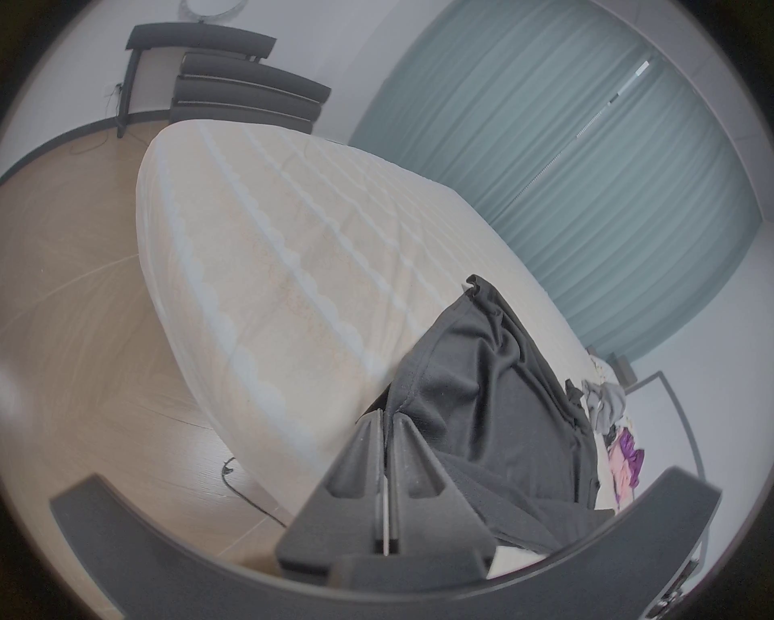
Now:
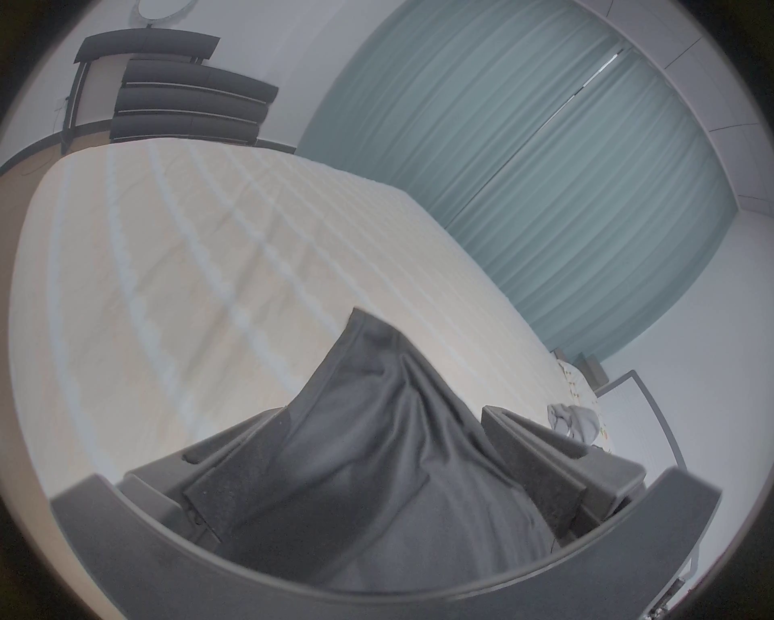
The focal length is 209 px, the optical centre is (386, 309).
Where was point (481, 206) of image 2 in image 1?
[522, 207]
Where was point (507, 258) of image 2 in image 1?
[545, 257]
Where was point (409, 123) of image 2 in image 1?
[455, 127]
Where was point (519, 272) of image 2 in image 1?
[556, 271]
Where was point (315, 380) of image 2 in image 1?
[454, 302]
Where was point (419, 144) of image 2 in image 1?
[464, 147]
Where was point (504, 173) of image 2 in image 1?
[543, 177]
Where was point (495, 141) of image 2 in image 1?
[535, 146]
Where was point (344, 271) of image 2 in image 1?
[444, 247]
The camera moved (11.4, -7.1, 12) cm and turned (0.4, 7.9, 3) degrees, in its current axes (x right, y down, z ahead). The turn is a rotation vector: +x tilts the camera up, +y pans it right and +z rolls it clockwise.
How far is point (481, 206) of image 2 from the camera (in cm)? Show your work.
Match in image 1: (522, 207)
Lens distortion: too large to triangulate
Estimated depth ≈ 127.2 cm
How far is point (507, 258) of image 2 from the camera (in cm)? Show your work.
Match in image 1: (545, 257)
Lens distortion: too large to triangulate
Estimated depth ≈ 132.4 cm
